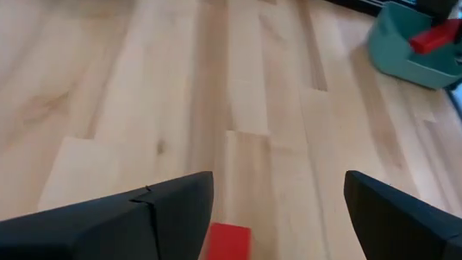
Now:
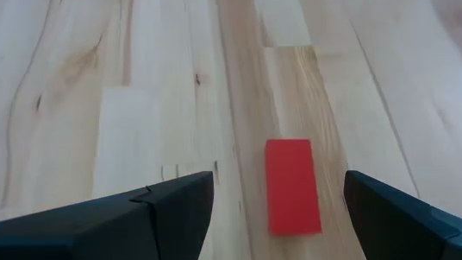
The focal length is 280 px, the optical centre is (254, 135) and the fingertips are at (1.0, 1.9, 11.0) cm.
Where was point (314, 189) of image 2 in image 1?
out of view
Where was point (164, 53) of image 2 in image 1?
[134, 116]
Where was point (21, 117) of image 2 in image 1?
out of view
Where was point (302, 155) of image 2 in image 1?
[241, 243]
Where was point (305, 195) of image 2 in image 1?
out of view
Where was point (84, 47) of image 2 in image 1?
[55, 92]
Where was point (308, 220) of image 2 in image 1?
out of view
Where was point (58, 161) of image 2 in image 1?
out of view
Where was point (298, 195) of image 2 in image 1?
out of view
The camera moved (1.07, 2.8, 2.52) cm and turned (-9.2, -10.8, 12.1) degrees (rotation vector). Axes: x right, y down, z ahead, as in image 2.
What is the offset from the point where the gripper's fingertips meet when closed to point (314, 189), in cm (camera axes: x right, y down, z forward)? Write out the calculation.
Match in image 1: out of view, so can't triangulate
Depth ≈ 17.6 cm
Right of the camera = (x - centre x) × depth / focal length = (314 - 254) × 17.6 / 280 = 3.8 cm
Down from the camera = (y - centre y) × depth / focal length = (189 - 135) × 17.6 / 280 = 3.4 cm
From the fingertips = (right, down, depth) - fingertips = (3.8, 3.4, 17.6) - (1.0, 1.9, 11.0) = (2.8, 1.5, 6.6) cm
Would the fingertips close on that exact spot? no
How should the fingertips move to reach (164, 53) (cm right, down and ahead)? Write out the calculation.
Match in image 1: (134, 116)
Lens distortion: small
Corrected for the turn = (134, 116) rotated by (9.2, 10.8, -12.1) degrees = (185, 92)
Disparity in y = 92 - 53 = 39 px
Pixels from centre = 92 - 135 = -43 px
Depth = (focal length × move down - pixels from centre × move ahead) / disparity = (280 × 2.8 - (-43) × 2.52) / 39 = (784 - (-108.36)) / 39 = 892.36 / 39 = 22.9 cm
Right of the camera = (x - centre x) × depth / focal length = (164 - 254) × 22.9 / 280 = -7.4 cm
Down from the camera = (y - centre y) × depth / focal length = (53 - 135) × 22.9 / 280 = -6.7 cm
From the fingertips = (right, down, depth) - fingertips = (-7.4, -6.7, 22.9) - (1.0, 1.9, 11.0) = (-8.4, -8.6, 11.9) cm
Would the fingertips close on that exact spot? no
